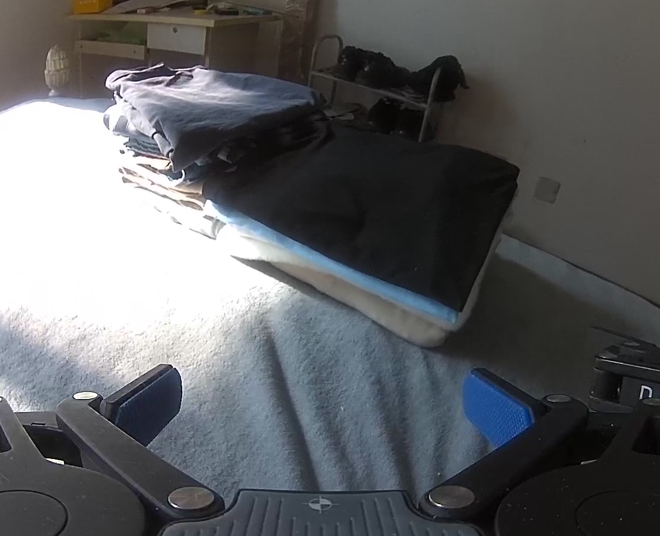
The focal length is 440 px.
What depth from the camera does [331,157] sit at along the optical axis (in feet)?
1.771

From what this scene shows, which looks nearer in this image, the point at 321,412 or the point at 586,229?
the point at 321,412

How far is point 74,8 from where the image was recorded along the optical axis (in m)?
1.421

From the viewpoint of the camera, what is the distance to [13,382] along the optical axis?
341 mm

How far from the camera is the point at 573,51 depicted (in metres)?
1.147

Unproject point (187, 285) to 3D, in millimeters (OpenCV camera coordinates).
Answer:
(-163, 20, 492)

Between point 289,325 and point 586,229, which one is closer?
point 289,325

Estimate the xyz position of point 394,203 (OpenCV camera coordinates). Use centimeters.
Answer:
(6.7, -6.8, 46.1)

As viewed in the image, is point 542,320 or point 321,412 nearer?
point 321,412

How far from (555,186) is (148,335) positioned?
56.65 inches

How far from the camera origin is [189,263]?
526mm

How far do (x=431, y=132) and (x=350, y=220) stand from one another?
106.5 centimetres

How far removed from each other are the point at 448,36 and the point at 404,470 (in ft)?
4.636

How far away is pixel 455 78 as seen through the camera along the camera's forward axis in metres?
1.283

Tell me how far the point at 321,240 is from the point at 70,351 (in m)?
0.283

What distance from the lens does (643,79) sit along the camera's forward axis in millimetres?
1062

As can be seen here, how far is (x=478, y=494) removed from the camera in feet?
0.205

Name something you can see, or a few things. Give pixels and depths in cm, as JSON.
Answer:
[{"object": "bed", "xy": [27, 245], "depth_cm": 49.8}]
